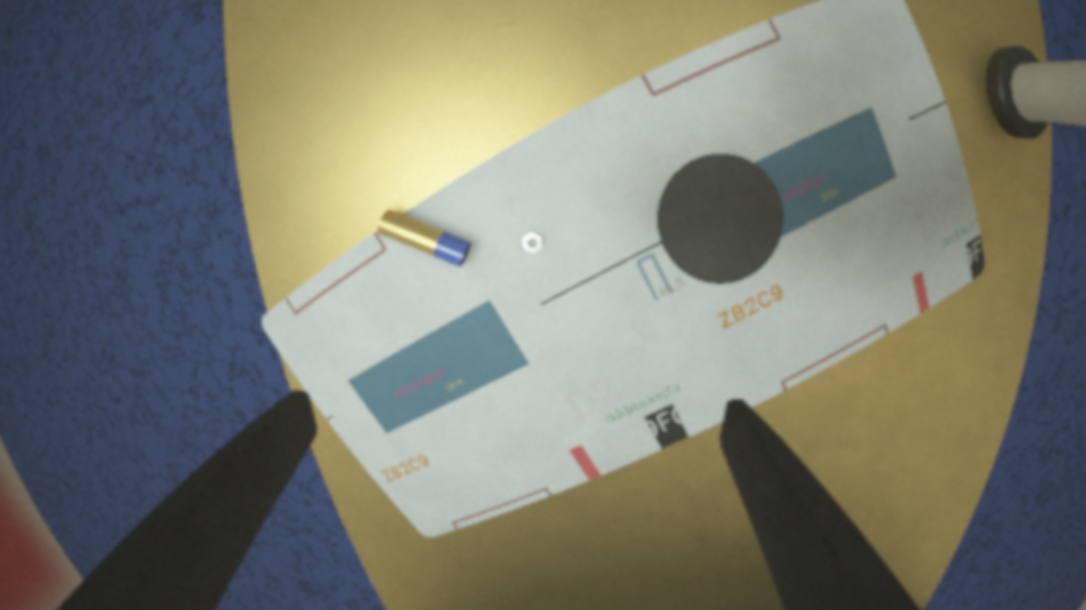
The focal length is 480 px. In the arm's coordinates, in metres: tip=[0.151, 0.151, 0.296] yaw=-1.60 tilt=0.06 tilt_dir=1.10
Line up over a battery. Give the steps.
Battery: pixel (424, 238)
Spot straight below the gripper: (562, 230)
Error right in the image: about -0.100 m
Error up in the image: about -0.003 m
Image right, in the arm's axes = (cos(yaw), sin(yaw)) = (cos(-1.60), sin(-1.60)) = (-0.029, -1.000)
Image up, in the arm's axes = (-sin(yaw), cos(yaw)) = (1.000, -0.029)
Move = error right * image right + error up * image up = -0.100 * (-0.029, -1.000) + (-0.003) * (1.000, -0.029) = (0.000, 0.100) m
Target = tip + move = (0.151, 0.151) + (0.000, 0.100) = (0.151, 0.251) m
Length of the move = sqrt(0.000^2 + 0.100^2) = 0.100 m
Lined up to begin with (within 0.02 m)? 0.100 >= 0.02, so no
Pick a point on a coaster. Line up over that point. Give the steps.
Coaster: pixel (720, 218)
Spot straight below the gripper: (562, 230)
Error right in the image: about 0.118 m
Error up in the image: about 0.014 m
Image right, in the arm's axes = (cos(yaw), sin(yaw)) = (cos(-1.60), sin(-1.60)) = (-0.029, -1.000)
Image up, in the arm's axes = (-sin(yaw), cos(yaw)) = (1.000, -0.029)
Move = error right * image right + error up * image up = 0.118 * (-0.029, -1.000) + 0.014 * (1.000, -0.029) = (0.011, -0.118) m
Target = tip + move = (0.151, 0.151) + (0.011, -0.118) = (0.162, 0.033) m
Length of the move = sqrt(0.011^2 + (-0.118)^2) = 0.119 m
Lined up to begin with (within 0.02 m)? 0.119 >= 0.02, so no
